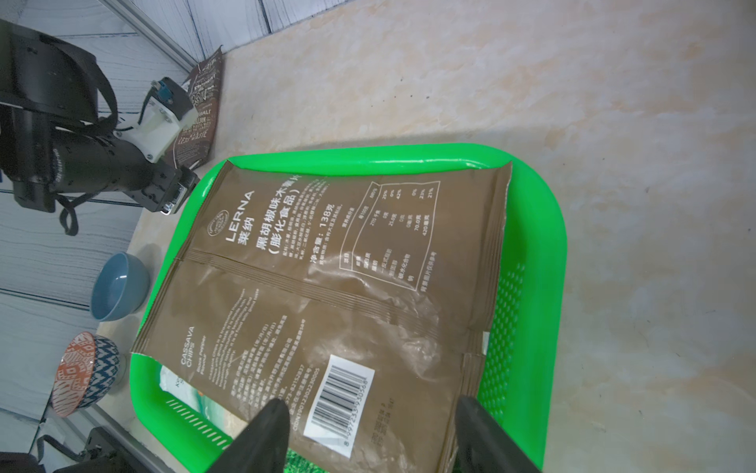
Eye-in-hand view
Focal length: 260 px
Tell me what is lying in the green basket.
a brown bag of cassava chips
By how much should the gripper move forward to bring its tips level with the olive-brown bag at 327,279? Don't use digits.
Ten centimetres
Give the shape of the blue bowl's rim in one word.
round
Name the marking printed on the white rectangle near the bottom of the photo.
a black barcode
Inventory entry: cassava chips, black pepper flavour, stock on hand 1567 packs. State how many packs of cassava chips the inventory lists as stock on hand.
The inventory lists 1567 packs on hand.
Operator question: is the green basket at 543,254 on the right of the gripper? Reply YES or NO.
YES
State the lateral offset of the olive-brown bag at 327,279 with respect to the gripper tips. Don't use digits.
Left three centimetres
